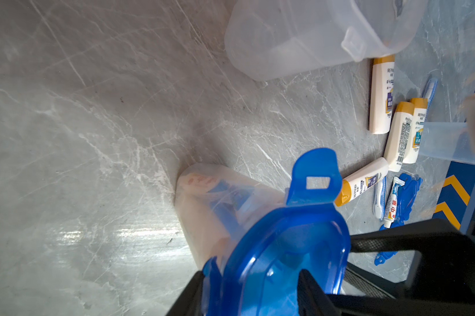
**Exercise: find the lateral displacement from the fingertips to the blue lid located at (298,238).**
right 2.1 centimetres

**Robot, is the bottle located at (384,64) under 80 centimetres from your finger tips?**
yes

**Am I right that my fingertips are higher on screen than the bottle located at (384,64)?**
no

